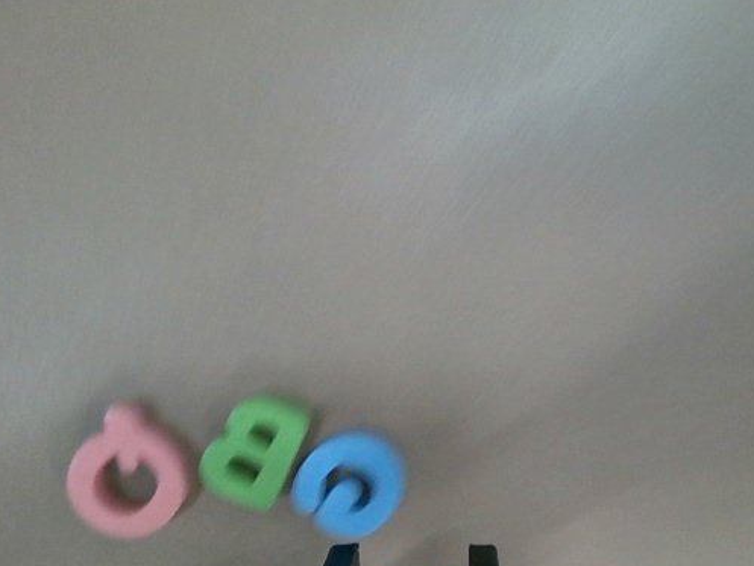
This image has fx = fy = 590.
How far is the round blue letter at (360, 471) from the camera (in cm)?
18.4
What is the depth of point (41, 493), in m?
0.18
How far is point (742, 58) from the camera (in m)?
0.18
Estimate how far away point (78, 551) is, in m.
0.18
